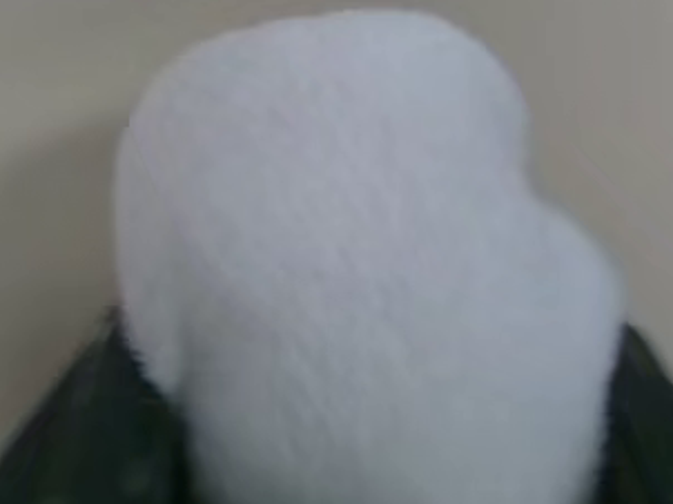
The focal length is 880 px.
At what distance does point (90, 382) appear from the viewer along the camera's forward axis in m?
0.07

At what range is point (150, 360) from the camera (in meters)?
0.07

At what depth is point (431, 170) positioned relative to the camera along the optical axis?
7.3 cm

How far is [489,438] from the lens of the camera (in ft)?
0.21

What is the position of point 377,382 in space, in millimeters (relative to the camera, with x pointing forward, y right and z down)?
(64, 3, 9)

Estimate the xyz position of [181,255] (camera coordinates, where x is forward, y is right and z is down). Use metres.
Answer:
(0.072, -0.013, 0.000)

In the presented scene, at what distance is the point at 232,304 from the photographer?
0.223 feet

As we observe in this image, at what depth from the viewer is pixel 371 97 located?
2.97 inches

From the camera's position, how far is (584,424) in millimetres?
70

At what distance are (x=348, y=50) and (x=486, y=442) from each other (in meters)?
0.04

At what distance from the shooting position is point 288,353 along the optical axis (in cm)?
6.6

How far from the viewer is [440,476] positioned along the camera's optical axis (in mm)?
64

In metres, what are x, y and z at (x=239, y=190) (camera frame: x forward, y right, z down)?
(0.071, -0.008, -0.005)
